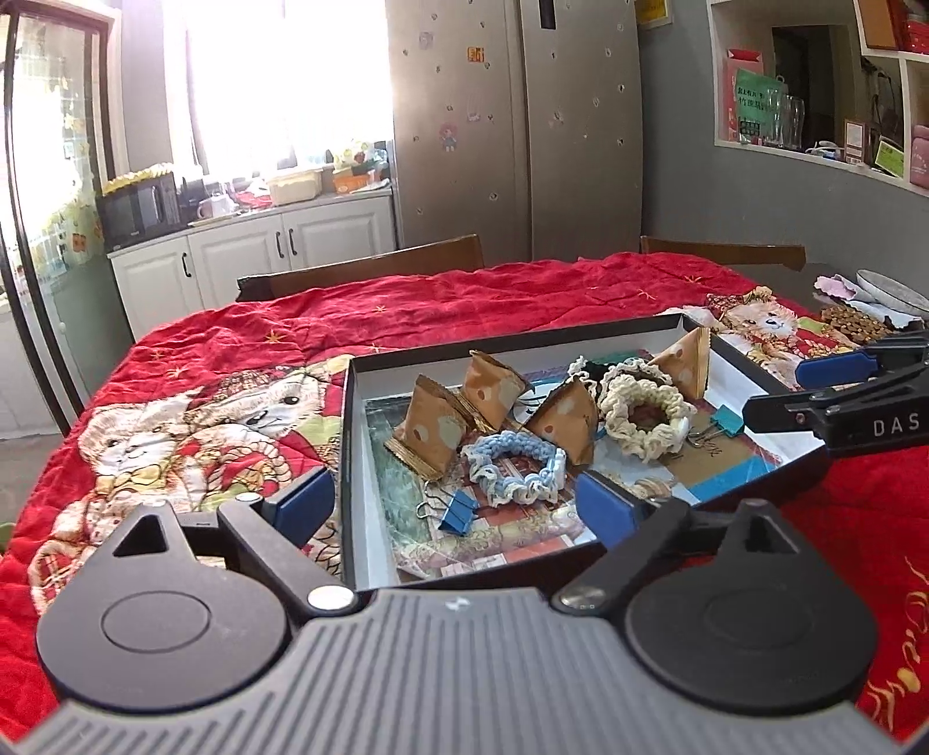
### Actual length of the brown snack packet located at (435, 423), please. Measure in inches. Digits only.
2.2

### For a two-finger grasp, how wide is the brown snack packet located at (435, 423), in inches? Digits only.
1.5

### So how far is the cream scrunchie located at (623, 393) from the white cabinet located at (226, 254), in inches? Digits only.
70.6

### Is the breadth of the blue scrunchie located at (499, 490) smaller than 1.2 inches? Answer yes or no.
no

